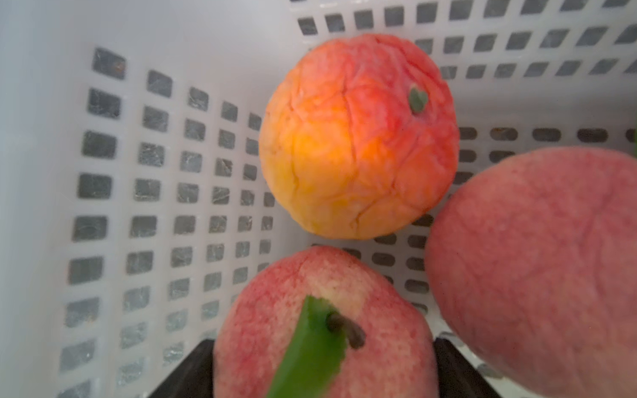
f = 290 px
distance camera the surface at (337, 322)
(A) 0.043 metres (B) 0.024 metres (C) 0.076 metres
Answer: C
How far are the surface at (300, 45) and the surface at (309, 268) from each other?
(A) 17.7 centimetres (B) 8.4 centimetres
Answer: B
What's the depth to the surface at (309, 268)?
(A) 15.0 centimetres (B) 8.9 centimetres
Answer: B
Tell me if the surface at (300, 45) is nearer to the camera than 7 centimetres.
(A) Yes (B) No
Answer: B
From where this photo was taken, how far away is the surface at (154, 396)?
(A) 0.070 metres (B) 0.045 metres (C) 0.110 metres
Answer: A
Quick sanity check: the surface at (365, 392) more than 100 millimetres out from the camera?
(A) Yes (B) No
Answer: B
